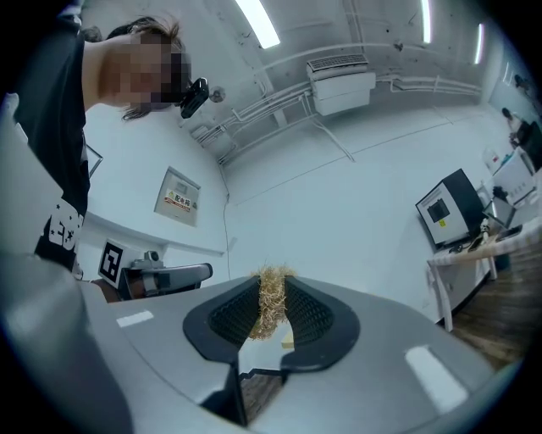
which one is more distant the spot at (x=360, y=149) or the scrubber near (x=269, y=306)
It's the spot at (x=360, y=149).

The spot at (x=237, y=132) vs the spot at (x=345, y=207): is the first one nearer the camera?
no

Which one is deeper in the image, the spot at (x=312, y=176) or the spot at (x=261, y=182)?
The spot at (x=261, y=182), I'd say.

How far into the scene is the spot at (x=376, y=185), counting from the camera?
About 1.13 meters from the camera.

